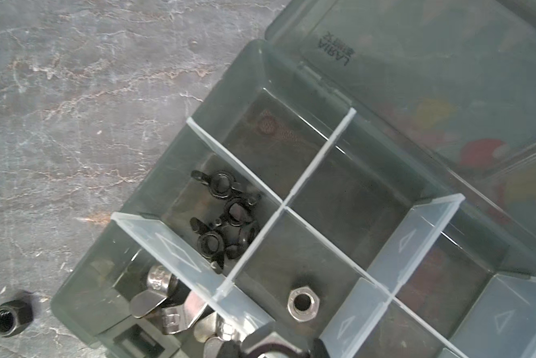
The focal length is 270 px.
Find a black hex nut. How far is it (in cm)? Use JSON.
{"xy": [13, 315], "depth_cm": 19.4}
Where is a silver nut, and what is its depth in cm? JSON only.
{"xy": [304, 300], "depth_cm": 19.6}
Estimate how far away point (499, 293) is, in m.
0.179
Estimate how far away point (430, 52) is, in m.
0.210
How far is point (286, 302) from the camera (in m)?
0.198
